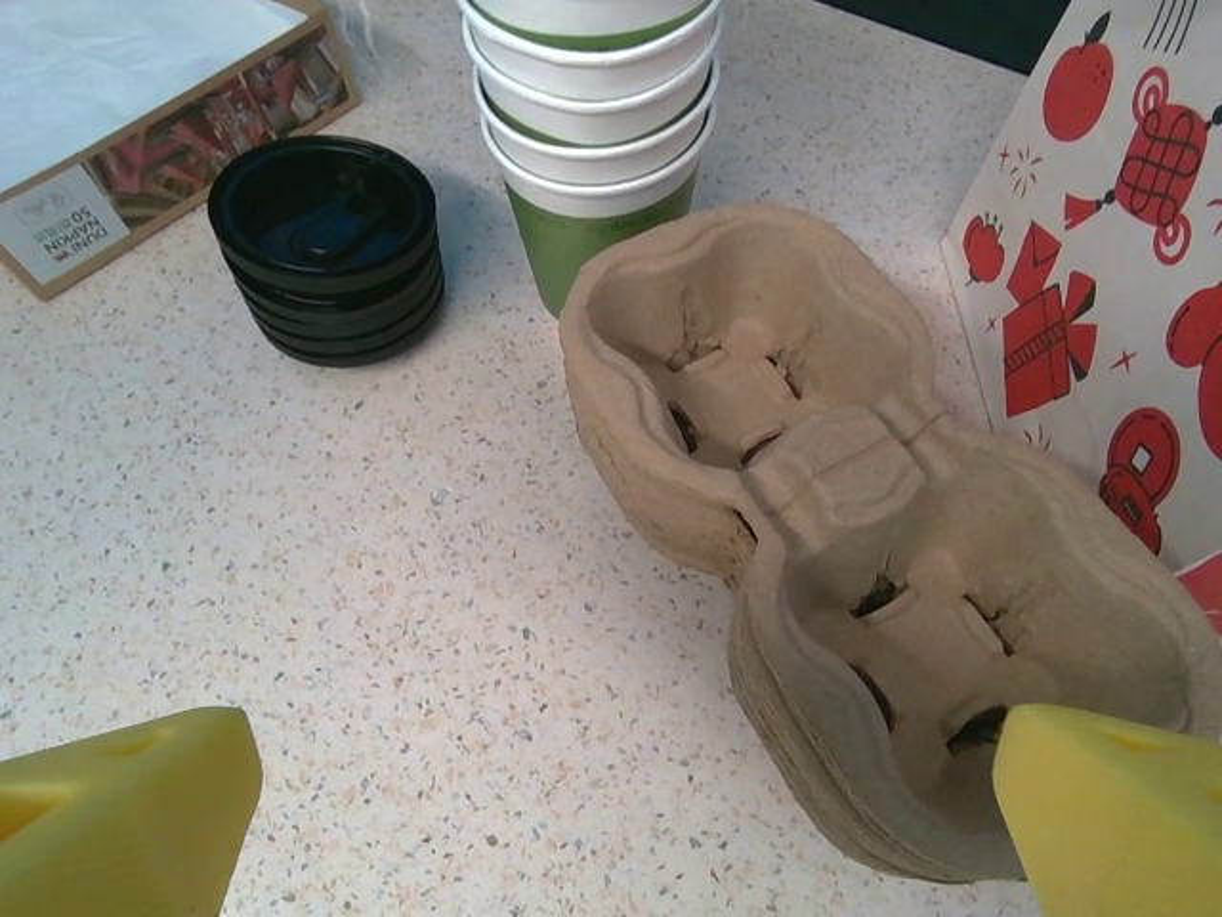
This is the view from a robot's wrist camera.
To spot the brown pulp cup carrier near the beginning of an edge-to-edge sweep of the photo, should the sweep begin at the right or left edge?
right
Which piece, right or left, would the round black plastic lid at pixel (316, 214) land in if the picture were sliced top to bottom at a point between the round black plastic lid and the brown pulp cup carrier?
left
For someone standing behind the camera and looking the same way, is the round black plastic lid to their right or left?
left
